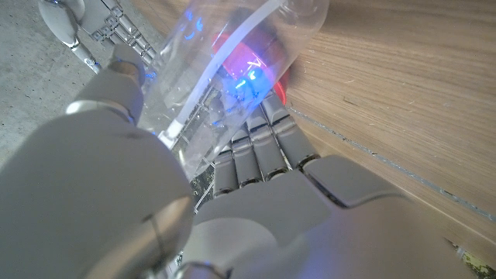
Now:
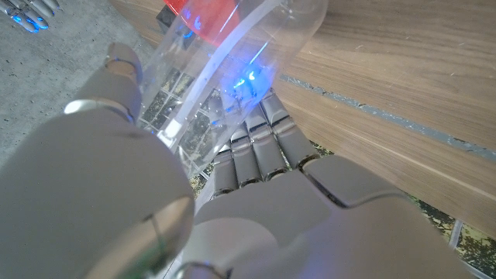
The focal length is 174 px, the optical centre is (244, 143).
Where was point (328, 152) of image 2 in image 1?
hidden
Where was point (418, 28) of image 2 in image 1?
[410, 128]
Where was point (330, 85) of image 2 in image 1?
[349, 136]
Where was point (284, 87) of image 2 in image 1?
[309, 125]
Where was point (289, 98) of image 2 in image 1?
[313, 132]
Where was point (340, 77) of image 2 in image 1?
[357, 134]
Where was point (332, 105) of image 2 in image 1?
[350, 147]
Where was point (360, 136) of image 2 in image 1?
[373, 171]
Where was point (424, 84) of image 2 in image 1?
[418, 155]
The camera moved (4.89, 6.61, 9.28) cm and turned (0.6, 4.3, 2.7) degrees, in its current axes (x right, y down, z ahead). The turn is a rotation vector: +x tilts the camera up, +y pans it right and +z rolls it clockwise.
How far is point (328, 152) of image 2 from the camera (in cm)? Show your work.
In image 1: hidden, so can't triangulate
Depth by eye ≈ 52.5 cm
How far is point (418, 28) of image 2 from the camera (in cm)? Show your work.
In image 1: (410, 128)
Lens distortion: small, but non-square pixels can throw off triangulation
Depth by eye ≈ 14.9 cm
